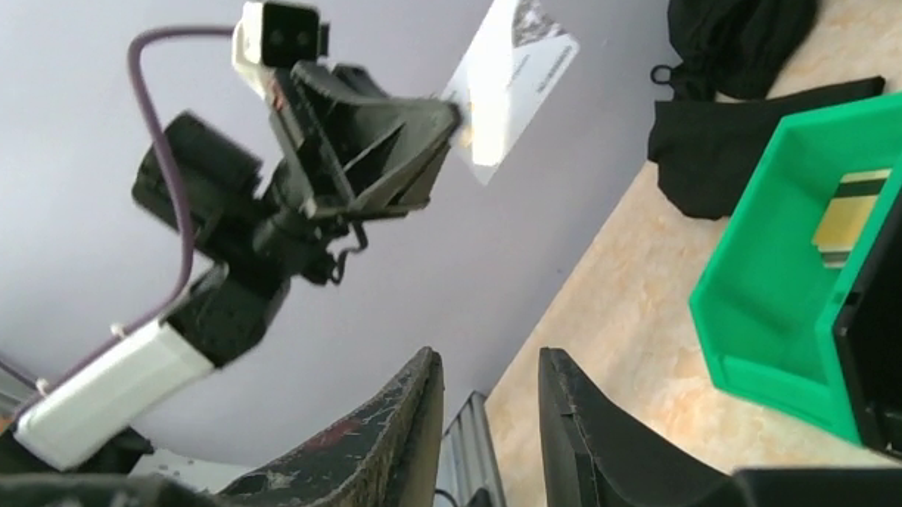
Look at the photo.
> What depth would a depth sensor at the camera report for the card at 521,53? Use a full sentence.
The depth at the card at 521,53 is 29.4 centimeters.
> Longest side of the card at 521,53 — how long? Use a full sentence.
The overall length of the card at 521,53 works out to 8.5 centimeters.
